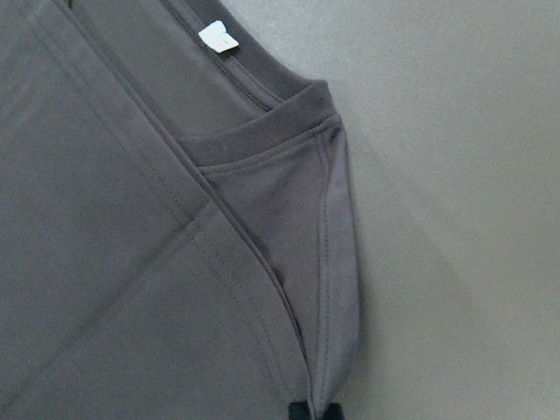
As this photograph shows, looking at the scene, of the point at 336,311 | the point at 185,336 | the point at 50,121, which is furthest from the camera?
the point at 50,121

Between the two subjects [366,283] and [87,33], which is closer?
[366,283]

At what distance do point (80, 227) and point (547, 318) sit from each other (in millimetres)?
229

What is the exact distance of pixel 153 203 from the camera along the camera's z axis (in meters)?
0.208

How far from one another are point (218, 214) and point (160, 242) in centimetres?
3.3

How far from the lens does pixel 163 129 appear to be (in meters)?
0.212

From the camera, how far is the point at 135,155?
0.212m

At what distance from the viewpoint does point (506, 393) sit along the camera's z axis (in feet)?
0.577

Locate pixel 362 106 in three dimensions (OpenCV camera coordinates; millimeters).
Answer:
(40, -50, 198)

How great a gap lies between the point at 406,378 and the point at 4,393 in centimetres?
20.4

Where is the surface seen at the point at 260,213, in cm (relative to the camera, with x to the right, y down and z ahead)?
(-1.0, 0.2, 20.1)

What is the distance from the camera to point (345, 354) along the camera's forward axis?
169mm

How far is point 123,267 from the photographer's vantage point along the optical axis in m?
0.207

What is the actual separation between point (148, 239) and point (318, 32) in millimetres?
136

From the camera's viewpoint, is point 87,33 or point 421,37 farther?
point 87,33

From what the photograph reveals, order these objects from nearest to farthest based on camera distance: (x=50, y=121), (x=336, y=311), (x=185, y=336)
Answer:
(x=336, y=311) → (x=185, y=336) → (x=50, y=121)

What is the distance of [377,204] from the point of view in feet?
0.630

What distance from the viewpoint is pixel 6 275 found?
0.712 feet

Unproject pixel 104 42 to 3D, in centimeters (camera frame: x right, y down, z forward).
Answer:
(-9.7, -9.1, 22.1)

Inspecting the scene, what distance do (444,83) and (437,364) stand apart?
130 mm

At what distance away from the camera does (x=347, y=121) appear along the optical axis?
198mm

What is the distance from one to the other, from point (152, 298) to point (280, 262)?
0.221 ft

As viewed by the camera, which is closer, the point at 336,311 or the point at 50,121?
the point at 336,311
